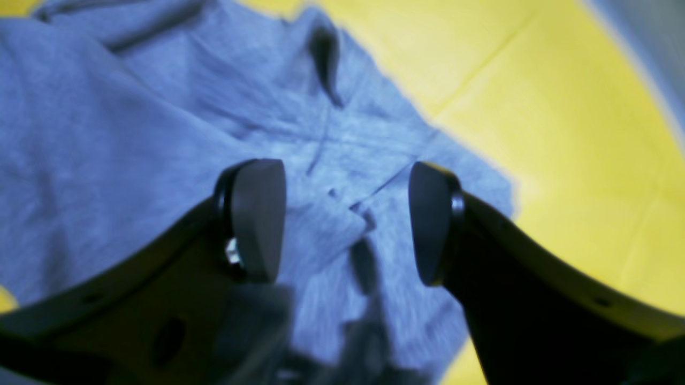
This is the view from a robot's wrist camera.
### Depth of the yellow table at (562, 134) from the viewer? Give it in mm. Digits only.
310

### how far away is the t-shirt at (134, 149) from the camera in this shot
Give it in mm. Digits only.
195

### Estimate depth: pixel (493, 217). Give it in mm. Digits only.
78

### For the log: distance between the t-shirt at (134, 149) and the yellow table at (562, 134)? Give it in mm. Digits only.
391

